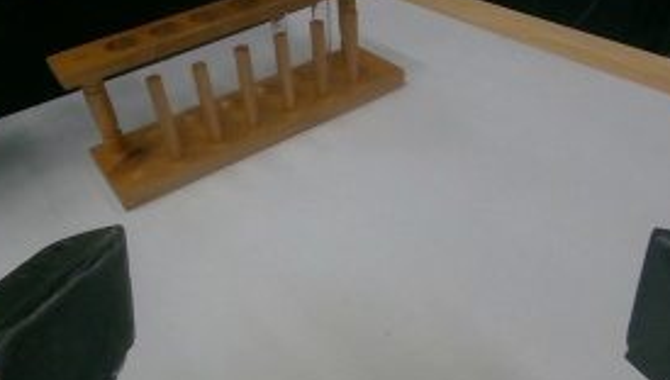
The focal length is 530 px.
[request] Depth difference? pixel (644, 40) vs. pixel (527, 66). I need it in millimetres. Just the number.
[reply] 1086
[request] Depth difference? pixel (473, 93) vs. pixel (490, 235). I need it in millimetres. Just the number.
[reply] 121
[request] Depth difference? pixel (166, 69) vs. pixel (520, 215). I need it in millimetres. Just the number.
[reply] 182
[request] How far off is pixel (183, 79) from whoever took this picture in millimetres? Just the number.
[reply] 476
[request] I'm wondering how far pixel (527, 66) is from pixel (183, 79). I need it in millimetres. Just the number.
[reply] 297
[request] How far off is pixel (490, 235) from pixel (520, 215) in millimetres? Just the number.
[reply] 25
